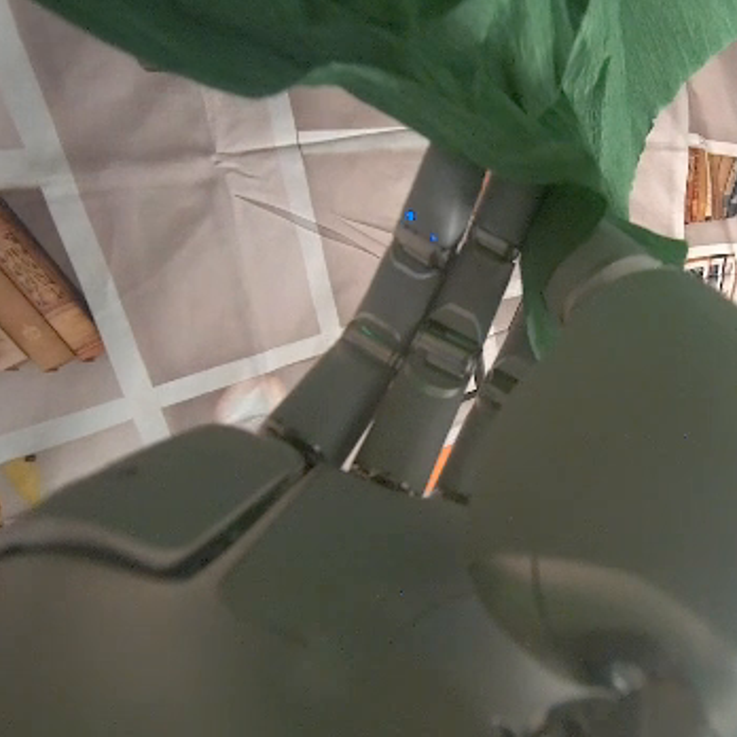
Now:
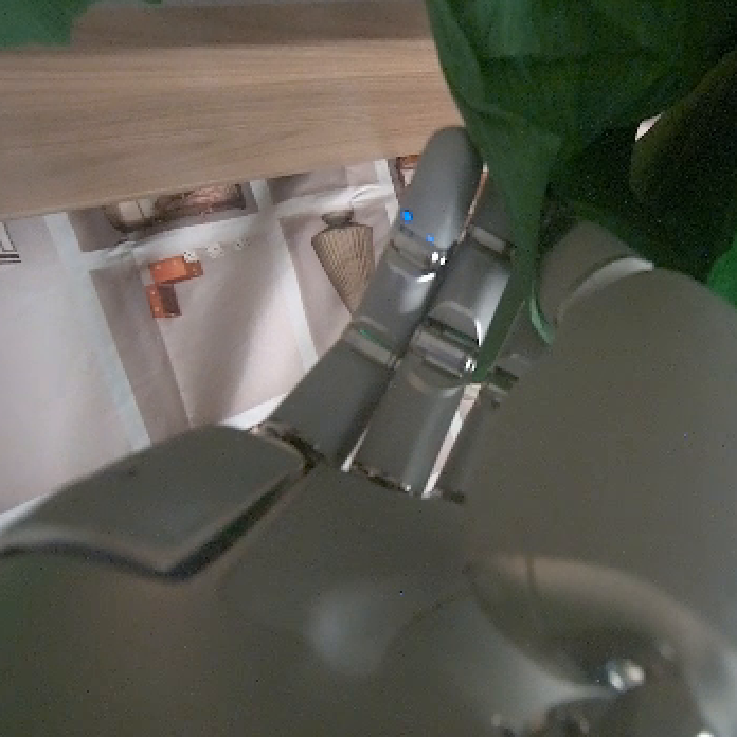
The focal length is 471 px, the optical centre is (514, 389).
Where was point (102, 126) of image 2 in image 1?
out of view
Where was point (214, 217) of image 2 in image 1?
out of view
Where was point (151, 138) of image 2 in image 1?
out of view
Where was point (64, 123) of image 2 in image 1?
out of view
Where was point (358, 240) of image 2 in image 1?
out of view
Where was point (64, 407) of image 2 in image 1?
out of view
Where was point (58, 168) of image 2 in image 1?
out of view
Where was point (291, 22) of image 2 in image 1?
out of view
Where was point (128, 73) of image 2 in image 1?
out of view
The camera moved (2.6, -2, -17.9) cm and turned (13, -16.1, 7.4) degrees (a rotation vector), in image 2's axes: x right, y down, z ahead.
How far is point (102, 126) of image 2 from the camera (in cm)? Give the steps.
In image 1: out of view, so can't triangulate
Depth by eye ≈ 36.2 cm
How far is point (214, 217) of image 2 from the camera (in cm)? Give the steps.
In image 1: out of view, so can't triangulate
Depth by eye ≈ 52.7 cm
